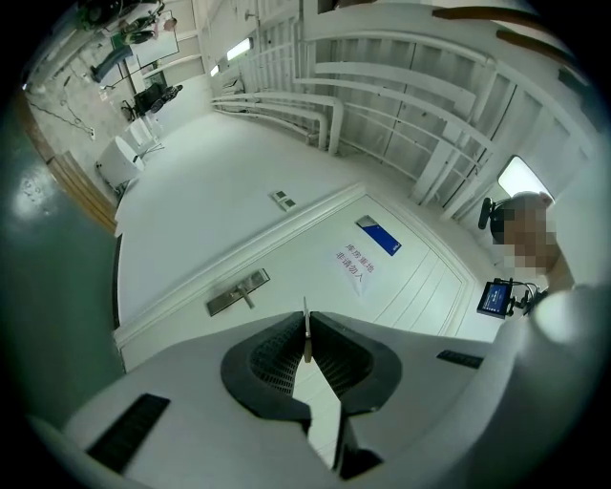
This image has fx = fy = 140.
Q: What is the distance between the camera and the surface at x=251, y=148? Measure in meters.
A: about 1.407 m
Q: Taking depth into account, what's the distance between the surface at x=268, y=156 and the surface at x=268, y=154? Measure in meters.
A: about 0.045 m
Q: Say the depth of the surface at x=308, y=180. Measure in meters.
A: about 1.041 m
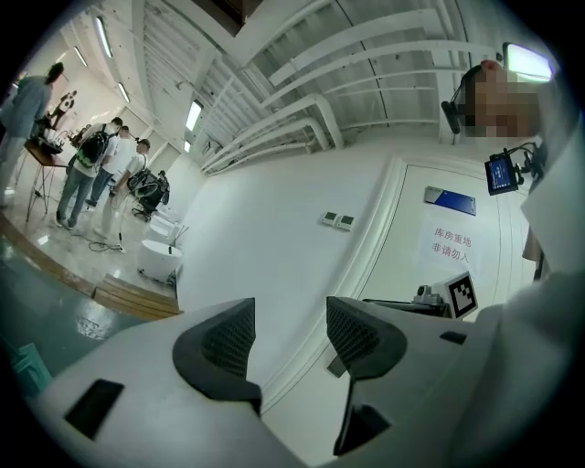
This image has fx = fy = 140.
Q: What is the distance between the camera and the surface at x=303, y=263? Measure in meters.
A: about 0.808 m
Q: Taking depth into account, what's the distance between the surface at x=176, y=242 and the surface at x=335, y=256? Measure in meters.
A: about 3.895 m
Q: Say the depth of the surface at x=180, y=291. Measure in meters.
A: about 1.599 m
